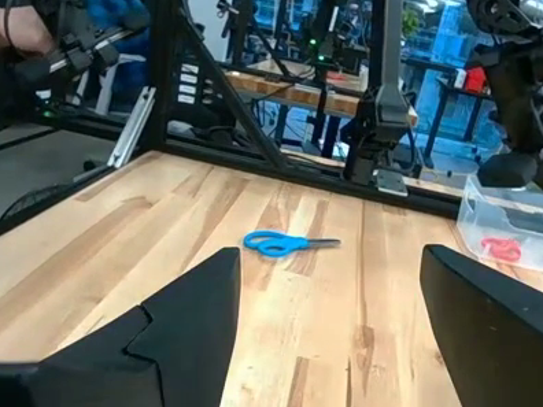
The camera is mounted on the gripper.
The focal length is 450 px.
By how much, and which way, is the blue scissors at (272,244) off to the side of the gripper? Measure in cm. Tell me briefly.
Just about 4.5 centimetres left.
How far in front of the end effector tip, along its axis, is the blue scissors at (272,244)? Measure in cm. Tell me briefly.
Around 38.6 centimetres to go.
